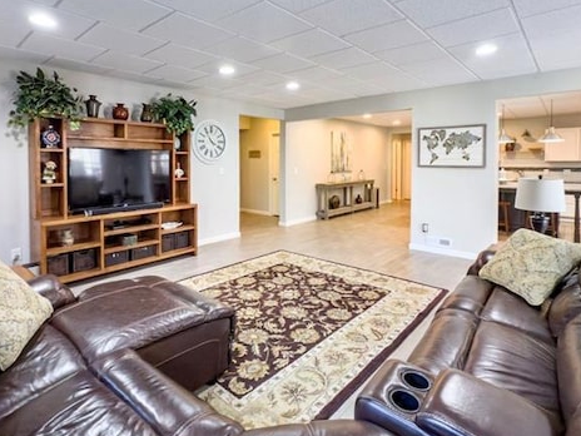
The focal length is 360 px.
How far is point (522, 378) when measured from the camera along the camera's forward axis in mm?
1557

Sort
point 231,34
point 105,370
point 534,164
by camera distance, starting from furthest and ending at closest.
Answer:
point 534,164 > point 231,34 > point 105,370

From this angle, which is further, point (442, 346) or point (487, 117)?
point (487, 117)

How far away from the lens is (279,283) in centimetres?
382

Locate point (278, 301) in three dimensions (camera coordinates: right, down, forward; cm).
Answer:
(-12, 75, 337)

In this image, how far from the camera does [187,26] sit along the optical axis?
2640 mm

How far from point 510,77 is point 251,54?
3185mm

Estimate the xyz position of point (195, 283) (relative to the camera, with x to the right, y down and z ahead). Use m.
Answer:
(-1.00, 0.67, 3.76)

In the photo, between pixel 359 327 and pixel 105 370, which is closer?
pixel 105 370

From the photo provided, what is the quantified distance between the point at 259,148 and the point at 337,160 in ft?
6.28

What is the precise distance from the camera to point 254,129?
28.4ft

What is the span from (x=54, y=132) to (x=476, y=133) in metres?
5.08

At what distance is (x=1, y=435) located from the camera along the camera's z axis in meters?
1.14

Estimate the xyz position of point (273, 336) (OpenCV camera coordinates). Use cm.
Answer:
(-13, 87, 274)

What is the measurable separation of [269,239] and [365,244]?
153 cm

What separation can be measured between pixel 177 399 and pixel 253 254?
145 inches

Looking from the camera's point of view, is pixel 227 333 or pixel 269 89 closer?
pixel 227 333

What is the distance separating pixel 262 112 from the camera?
6.36 m

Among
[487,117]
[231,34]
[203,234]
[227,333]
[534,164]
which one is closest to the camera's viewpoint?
[227,333]

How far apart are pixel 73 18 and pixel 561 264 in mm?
3725

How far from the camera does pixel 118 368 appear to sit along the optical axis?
1.47 meters

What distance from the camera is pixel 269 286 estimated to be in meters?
3.74

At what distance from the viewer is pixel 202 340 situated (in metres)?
2.04
